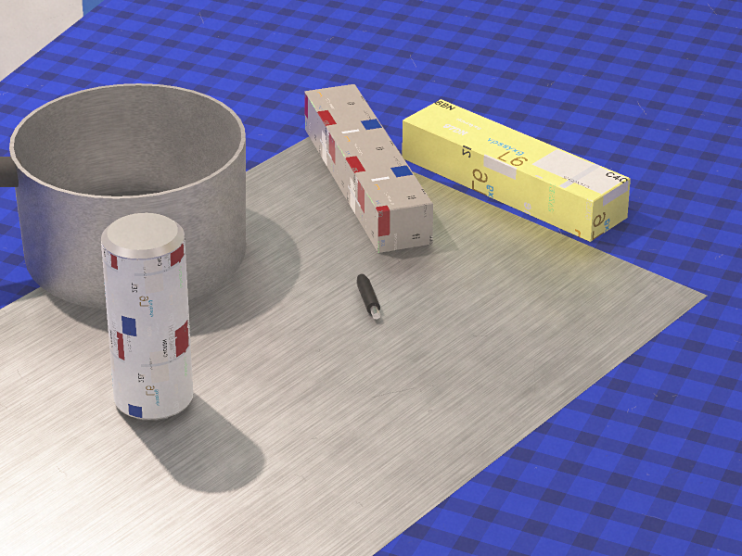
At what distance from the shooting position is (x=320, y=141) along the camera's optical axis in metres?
1.67

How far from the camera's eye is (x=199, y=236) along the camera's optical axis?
4.855 feet

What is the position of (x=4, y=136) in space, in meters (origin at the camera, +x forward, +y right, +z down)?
(1.706, -0.300, -0.116)

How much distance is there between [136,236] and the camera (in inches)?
52.07

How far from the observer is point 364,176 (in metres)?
1.58

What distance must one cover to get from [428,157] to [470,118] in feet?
0.15

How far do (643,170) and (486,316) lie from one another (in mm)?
247

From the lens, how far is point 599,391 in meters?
1.41

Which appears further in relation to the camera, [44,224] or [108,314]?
[44,224]

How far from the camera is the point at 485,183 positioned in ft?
5.32

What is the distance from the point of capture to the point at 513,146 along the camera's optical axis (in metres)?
1.62

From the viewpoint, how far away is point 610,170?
1.59m

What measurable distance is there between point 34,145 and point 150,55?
30.1 cm

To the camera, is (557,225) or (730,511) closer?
(730,511)

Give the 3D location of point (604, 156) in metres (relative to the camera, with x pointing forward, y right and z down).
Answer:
(1.681, 0.188, -0.098)

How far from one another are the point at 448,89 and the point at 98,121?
0.34 m

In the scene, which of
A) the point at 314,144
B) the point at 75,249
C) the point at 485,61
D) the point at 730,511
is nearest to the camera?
the point at 730,511
